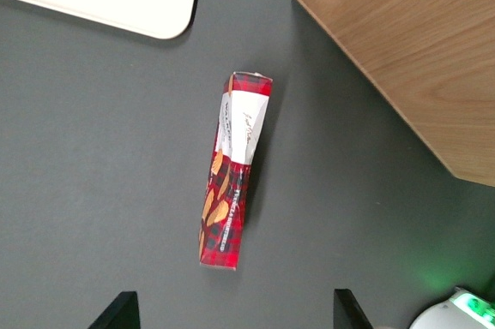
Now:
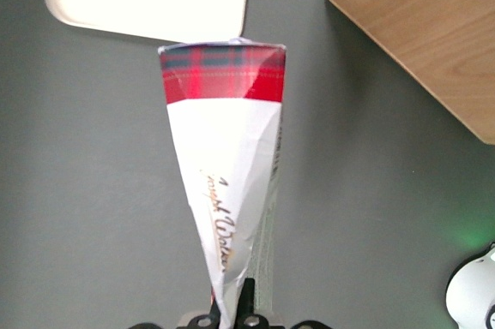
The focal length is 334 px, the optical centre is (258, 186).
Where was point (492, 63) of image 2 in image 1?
[476, 88]
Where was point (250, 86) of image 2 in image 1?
moved
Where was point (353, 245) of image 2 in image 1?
[307, 281]
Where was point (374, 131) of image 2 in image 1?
[338, 154]
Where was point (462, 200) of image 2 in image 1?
[429, 237]
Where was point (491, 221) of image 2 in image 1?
[456, 262]
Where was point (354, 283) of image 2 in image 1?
[305, 324]
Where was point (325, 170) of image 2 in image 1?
[280, 194]
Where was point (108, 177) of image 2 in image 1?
[11, 183]
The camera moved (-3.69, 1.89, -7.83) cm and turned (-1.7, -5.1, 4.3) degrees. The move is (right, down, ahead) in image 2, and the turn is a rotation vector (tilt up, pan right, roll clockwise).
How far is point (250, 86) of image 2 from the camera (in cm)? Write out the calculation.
In image 1: it moved, so can't triangulate
Depth by eye ~ 10.8 cm
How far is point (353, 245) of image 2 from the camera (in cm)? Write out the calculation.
In image 1: (307, 281)
Lens distortion: small
Corrected for the turn = (307, 281) rotated by (1.7, 5.1, -4.3) degrees = (344, 267)
Disparity in y = 267 - 245 = 22 px
Pixels from centre = 267 - 186 = 81 px
Depth = (focal length * move down - pixels from centre * move ahead) / disparity = (334 * 1.89 - 81 * (-7.83)) / 22 = (631.26 - (-634.23)) / 22 = 1265.49 / 22 = 57.5 cm
